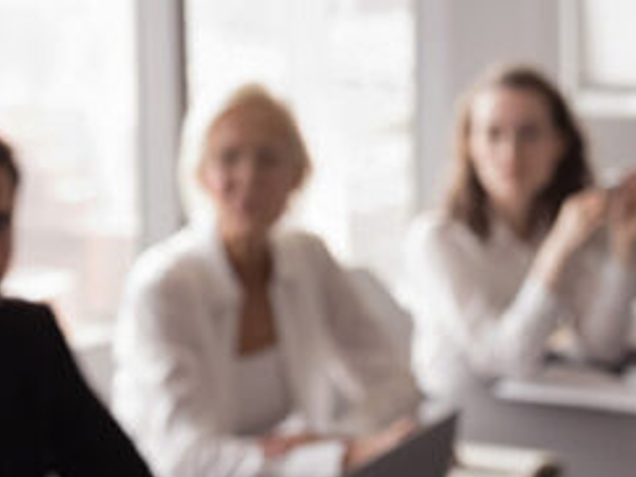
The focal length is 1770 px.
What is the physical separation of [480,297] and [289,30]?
2.72 meters

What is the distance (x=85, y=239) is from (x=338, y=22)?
1.83 meters

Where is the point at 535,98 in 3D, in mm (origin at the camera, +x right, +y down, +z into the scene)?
(512, -334, 4240)

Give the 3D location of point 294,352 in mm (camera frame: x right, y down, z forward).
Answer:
(-51, 232, 3628)

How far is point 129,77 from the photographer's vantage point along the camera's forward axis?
5628 millimetres

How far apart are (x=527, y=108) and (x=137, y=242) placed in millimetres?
1871

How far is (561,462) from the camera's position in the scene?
2.96m

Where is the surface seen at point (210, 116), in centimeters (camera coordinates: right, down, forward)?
(-22, -24, 351)

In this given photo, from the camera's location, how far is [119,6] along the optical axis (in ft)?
18.2

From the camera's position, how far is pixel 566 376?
351 centimetres

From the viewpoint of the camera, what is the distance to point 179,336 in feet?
11.0

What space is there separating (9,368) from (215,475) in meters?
0.45

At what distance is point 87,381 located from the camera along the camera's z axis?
2889 mm

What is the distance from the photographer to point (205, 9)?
5.99 metres

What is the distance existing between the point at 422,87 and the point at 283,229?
12.7ft

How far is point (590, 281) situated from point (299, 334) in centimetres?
68

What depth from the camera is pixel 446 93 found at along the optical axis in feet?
24.9

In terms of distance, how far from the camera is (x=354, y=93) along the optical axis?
22.8 feet
